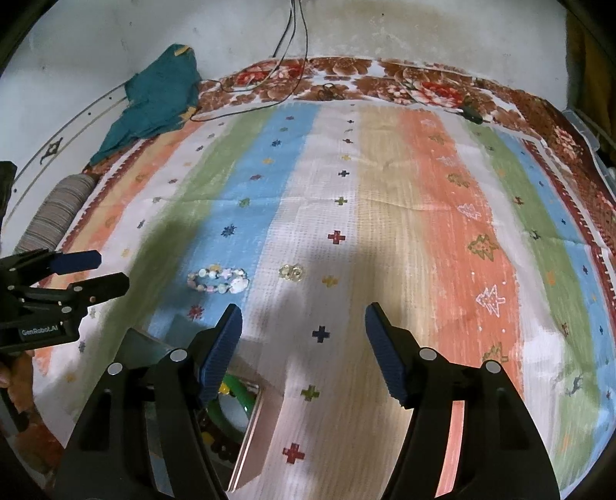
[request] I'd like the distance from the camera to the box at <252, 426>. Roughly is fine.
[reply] 12cm.
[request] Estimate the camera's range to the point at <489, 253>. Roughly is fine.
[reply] 24cm.
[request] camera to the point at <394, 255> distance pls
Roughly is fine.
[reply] 25cm.
